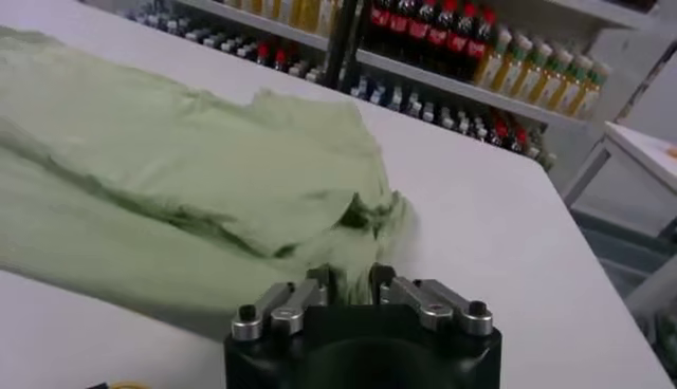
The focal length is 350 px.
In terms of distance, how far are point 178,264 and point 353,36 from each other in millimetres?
1098

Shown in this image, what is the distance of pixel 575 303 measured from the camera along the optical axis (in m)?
0.36

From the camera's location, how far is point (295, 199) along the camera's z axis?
0.36 metres

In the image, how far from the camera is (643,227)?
2.09 metres

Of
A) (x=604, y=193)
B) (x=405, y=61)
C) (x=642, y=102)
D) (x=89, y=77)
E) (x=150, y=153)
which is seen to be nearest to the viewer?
(x=150, y=153)

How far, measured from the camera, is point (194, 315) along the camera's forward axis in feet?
0.78

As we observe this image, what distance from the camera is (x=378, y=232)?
34.5cm

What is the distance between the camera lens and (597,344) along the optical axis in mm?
319

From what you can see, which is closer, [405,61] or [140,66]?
[140,66]

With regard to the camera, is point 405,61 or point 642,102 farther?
point 642,102

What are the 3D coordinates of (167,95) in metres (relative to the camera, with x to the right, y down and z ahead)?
(-0.227, -0.134, 0.452)

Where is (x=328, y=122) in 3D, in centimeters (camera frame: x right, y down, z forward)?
(-2.1, -11.4, 52.2)

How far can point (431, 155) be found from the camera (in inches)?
21.27

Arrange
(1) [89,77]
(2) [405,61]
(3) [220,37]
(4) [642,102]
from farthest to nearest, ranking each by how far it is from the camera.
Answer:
(4) [642,102] → (3) [220,37] → (2) [405,61] → (1) [89,77]

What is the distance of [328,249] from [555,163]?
1.48 meters

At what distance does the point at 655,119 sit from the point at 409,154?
76.50 inches

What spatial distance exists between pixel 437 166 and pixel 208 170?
320 millimetres

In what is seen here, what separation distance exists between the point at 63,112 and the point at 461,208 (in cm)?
47.3

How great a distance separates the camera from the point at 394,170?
1.552 feet

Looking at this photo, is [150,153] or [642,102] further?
[642,102]

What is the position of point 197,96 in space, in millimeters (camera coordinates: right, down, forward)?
(-193, -136, 465)

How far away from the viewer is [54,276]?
0.23m

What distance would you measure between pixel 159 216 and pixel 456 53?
120.9 centimetres
